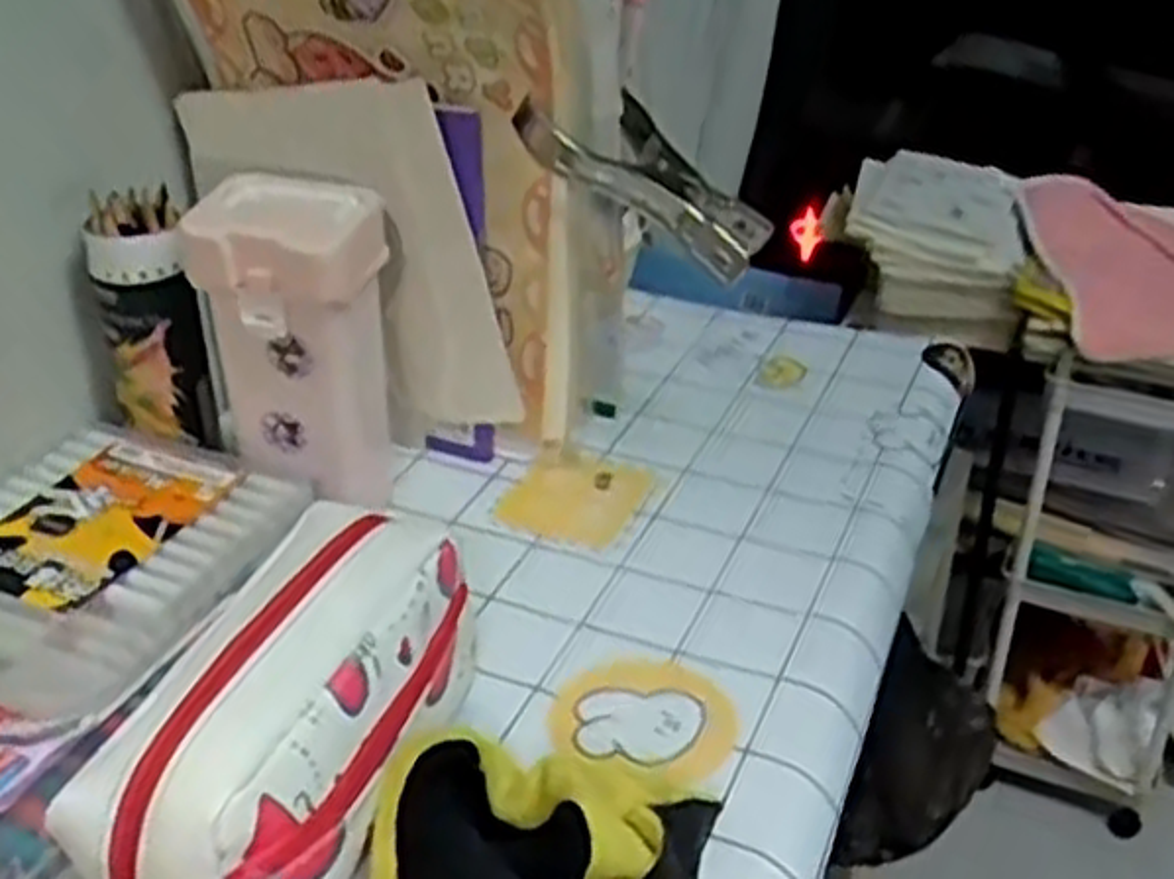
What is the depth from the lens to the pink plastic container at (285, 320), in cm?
61.9
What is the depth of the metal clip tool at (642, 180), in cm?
63.2
